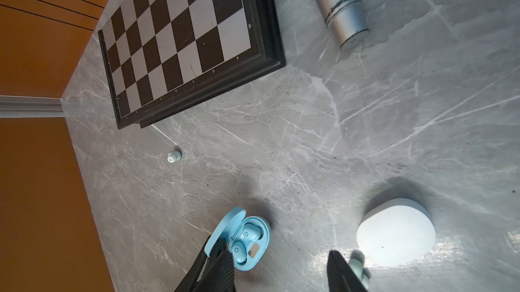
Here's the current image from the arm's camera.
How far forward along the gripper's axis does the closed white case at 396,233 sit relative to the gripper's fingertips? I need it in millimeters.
48
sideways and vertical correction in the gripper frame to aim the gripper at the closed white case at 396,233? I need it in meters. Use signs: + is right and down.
0.092, 0.040
